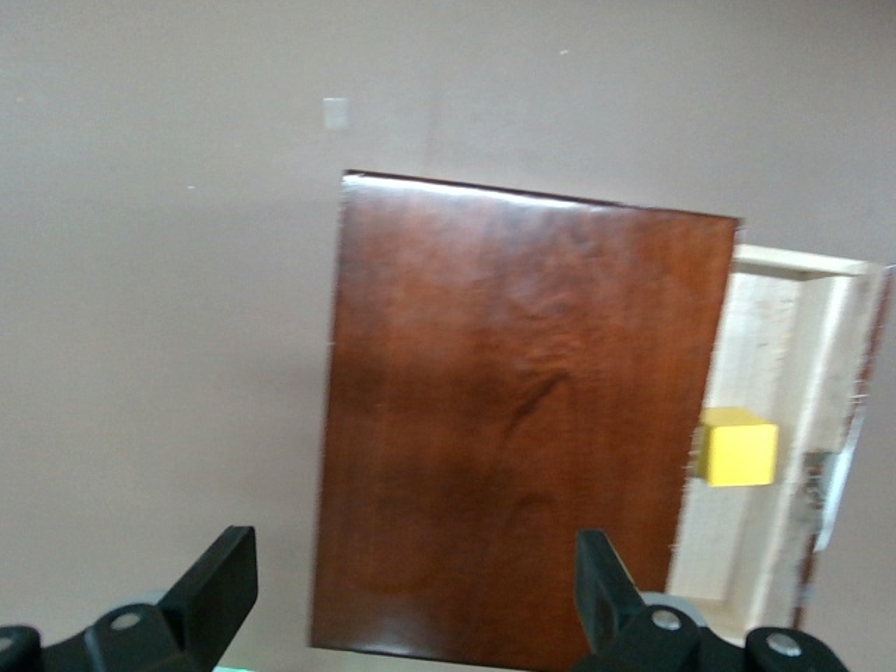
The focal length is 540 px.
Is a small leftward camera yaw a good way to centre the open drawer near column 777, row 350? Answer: no
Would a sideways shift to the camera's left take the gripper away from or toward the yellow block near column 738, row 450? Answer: away from
